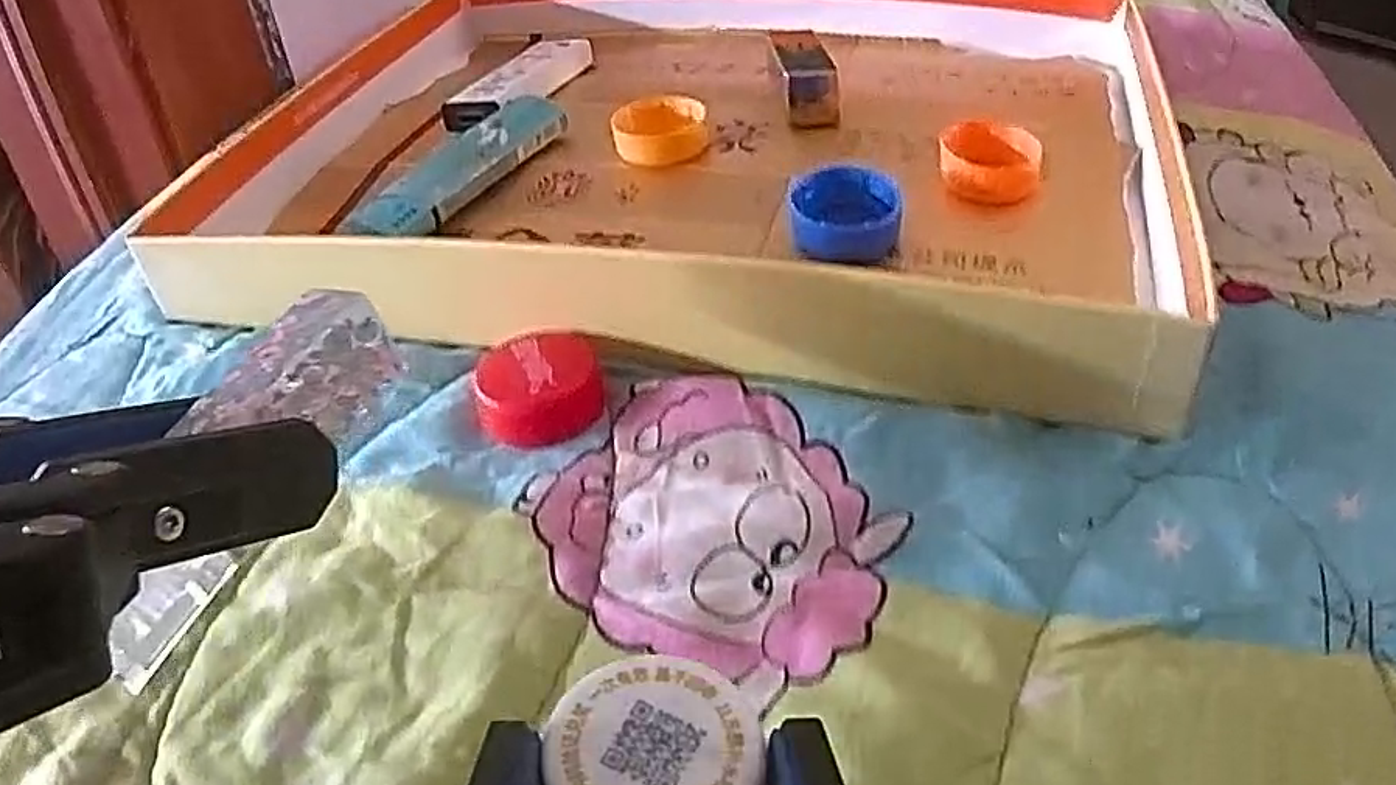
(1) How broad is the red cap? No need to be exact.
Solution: 3 cm
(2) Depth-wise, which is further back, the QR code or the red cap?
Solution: The red cap
